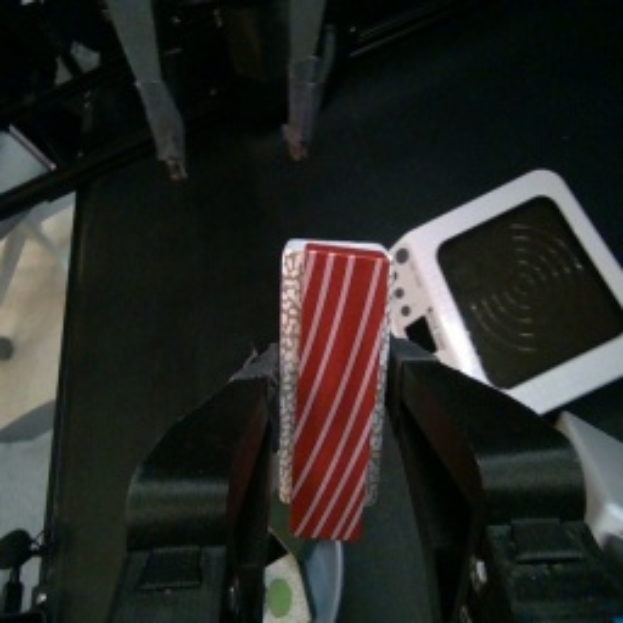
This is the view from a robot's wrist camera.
[request] Depth reading at point (110, 66)?
a: 21.5 centimeters b: 30.2 centimeters c: 42.4 centimeters d: 59.7 centimeters
[reply] d
[request] What's the spatial distance between point (254, 312) and point (324, 332)?
a: 120.0 centimeters b: 30.9 centimeters c: 60.9 centimeters
[reply] b
[request] Does point (536, 271) lie farther from the camera than point (208, 281)?
a: No b: Yes
[reply] a
[request] point (186, 57) vs point (254, 312), which is further away
a: point (254, 312) b: point (186, 57)
[reply] b
[request] Could you estimate how far point (324, 332) is from the camera?
a: 7.7 centimeters b: 11.3 centimeters c: 16.5 centimeters
[reply] b
[request] What's the camera's distance to point (66, 463)?
a: 40.2 centimeters b: 21.6 centimeters c: 74.9 centimeters
[reply] a
[request] Please give distance of point (186, 57) from point (208, 281).
a: 25.9 centimeters b: 5.4 centimeters c: 2.5 centimeters d: 11.8 centimeters
[reply] a
[request] Any idea how far point (110, 66) is from point (66, 463)?
a: 46.0 centimeters b: 31.0 centimeters
[reply] a
